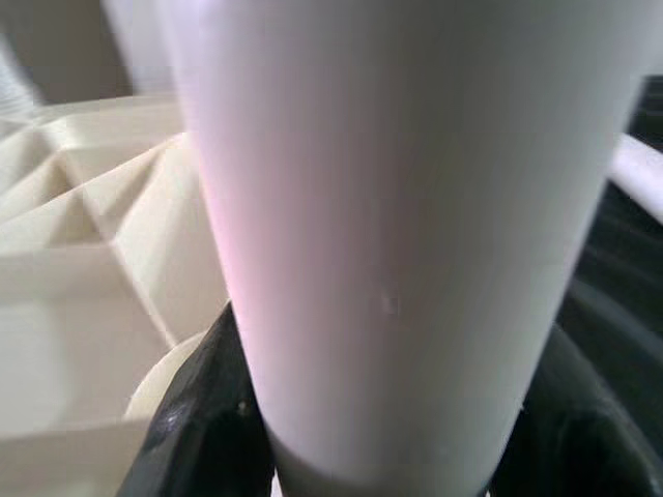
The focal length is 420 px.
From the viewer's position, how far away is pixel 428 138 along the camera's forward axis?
4.4cm

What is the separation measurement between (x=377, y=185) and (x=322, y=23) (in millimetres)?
17

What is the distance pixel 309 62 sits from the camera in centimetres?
4.3

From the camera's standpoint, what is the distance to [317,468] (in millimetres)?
58

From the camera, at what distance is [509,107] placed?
0.043 m

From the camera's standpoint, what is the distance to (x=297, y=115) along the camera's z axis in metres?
0.046

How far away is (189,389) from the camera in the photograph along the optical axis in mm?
60

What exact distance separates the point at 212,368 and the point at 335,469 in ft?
0.074

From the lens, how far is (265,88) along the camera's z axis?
4.6 cm

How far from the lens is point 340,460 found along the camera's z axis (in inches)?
2.21

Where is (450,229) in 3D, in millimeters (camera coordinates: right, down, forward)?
(14, -2, 48)

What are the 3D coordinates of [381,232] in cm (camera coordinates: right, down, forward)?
(0.6, -0.1, 4.9)

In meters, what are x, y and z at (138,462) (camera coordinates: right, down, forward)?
(-0.026, 0.029, 0.056)

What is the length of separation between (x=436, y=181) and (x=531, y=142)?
11 millimetres

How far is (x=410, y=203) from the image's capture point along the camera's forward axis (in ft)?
0.153

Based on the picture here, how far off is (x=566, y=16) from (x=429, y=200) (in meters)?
0.021
